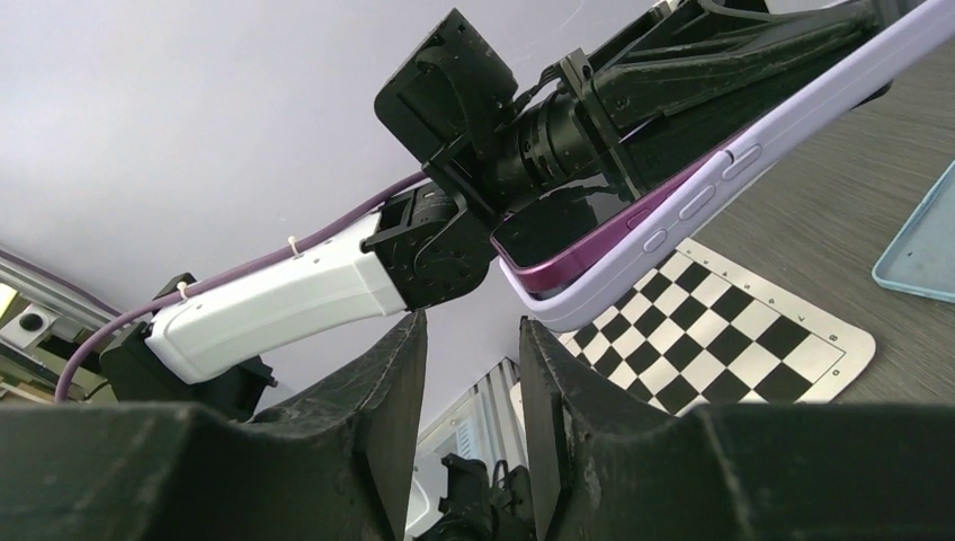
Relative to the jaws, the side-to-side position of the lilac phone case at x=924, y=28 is 0.112 m to the right.
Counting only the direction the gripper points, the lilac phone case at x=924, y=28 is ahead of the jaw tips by 0.040 m.
